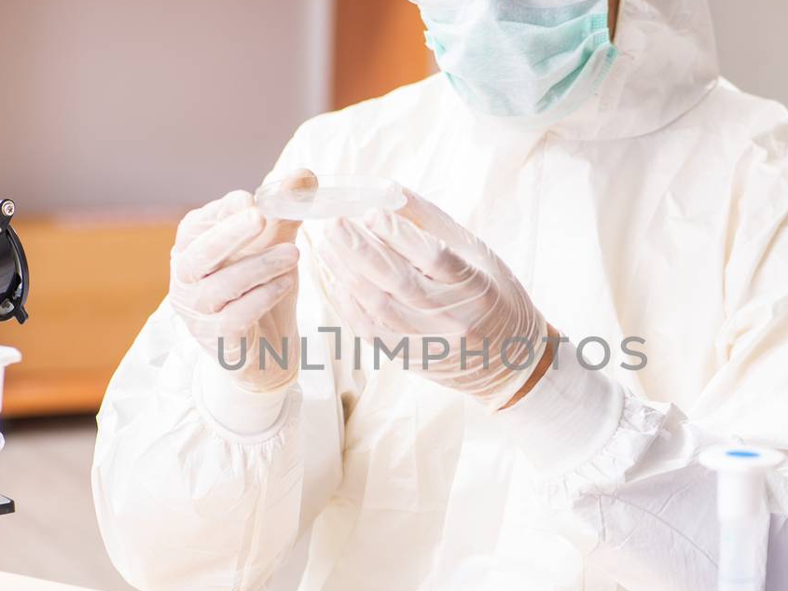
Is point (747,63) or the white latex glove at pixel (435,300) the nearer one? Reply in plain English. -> The white latex glove at pixel (435,300), it seems.
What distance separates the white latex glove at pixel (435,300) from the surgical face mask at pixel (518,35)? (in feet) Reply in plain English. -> I'd say 1.1 feet.
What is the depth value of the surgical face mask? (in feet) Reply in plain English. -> Its depth is about 7.2 feet.
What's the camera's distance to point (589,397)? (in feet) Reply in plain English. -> Maybe 6.4 feet.
